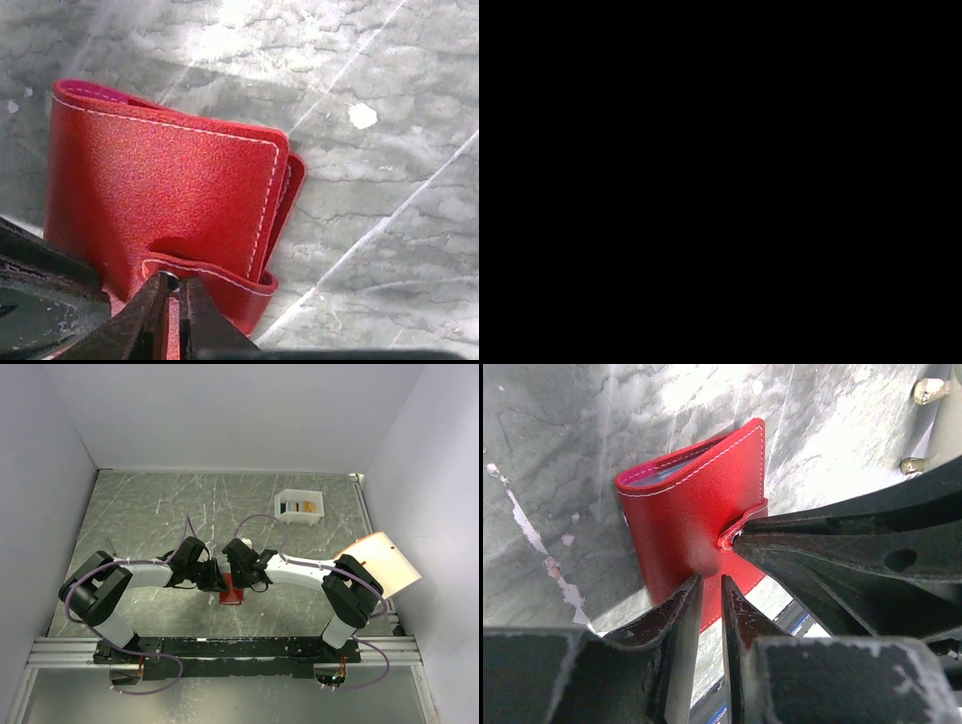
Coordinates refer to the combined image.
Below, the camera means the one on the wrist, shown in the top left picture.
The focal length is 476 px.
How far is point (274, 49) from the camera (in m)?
0.13
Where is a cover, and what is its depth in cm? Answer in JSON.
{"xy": [162, 192], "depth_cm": 13.9}
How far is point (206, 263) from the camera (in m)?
0.15
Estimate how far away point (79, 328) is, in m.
0.14
